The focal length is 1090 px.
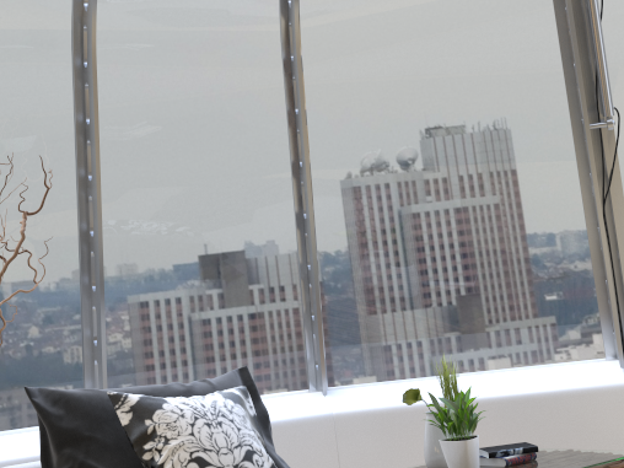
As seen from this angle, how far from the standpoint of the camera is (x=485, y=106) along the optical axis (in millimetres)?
5973

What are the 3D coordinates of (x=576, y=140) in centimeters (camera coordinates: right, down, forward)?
(143, -51, 589)

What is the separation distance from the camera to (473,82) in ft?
19.5

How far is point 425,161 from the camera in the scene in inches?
240

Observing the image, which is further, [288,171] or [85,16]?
[288,171]

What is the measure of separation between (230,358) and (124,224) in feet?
3.30

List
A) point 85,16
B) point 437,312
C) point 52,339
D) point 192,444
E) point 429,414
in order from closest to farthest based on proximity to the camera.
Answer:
1. point 192,444
2. point 429,414
3. point 85,16
4. point 52,339
5. point 437,312

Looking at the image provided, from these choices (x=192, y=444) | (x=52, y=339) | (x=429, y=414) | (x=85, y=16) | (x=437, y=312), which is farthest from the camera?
(x=437, y=312)

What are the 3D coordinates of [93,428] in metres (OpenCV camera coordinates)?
(-0.84, 0.75, 4.27)

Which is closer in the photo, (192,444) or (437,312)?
(192,444)

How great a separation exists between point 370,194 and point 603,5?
5.37 ft

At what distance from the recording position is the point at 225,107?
6014mm

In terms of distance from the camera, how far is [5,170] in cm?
565

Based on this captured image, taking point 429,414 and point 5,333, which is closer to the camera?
point 429,414

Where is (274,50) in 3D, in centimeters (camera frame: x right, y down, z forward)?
(-21, -103, 605)

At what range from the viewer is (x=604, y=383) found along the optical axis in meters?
5.69

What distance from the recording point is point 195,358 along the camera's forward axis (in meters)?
6.22

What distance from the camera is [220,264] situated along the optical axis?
20.2 feet

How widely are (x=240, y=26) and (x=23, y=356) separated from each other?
7.00 ft

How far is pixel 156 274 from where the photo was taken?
6044mm

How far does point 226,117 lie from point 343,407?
5.61ft

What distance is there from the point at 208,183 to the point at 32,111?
104 centimetres

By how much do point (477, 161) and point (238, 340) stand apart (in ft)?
5.55
